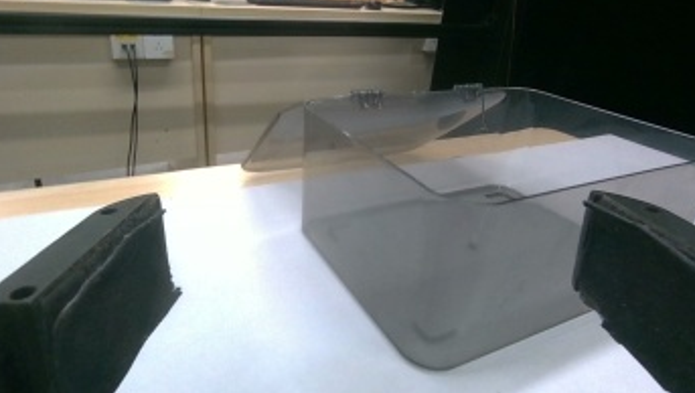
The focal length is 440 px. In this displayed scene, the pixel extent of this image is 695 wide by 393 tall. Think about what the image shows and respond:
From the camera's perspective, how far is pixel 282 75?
5.054 feet

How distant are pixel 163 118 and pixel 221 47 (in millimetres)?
297

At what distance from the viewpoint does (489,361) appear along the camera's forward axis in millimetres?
239

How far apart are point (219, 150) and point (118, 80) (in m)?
0.41

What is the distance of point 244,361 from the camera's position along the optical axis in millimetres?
222

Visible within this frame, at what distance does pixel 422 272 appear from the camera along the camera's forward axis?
0.21 meters

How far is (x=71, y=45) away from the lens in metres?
1.16

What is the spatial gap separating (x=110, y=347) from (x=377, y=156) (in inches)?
6.53

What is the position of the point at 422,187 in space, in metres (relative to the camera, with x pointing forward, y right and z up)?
(0.194, 0.032, 0.004)

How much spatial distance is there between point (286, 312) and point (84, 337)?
0.651ft

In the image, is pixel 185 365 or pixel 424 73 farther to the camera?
pixel 424 73

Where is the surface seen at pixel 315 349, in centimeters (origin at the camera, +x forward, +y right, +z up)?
(23.4, -1.7, -8.1)

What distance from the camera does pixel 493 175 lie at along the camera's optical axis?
0.44 m

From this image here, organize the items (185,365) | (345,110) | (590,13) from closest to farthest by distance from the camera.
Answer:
(185,365), (345,110), (590,13)

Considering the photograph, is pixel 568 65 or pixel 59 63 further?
pixel 568 65

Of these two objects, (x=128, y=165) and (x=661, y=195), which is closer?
(x=661, y=195)

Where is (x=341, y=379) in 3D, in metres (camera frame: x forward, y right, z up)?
(0.219, -0.003, -0.090)

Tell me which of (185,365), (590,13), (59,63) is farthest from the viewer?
(590,13)

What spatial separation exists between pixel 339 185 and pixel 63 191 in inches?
11.50

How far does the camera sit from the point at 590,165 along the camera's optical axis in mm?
363

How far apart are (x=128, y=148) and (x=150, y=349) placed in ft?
4.25

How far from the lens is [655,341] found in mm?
79

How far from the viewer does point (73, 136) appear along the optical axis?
126.1 centimetres
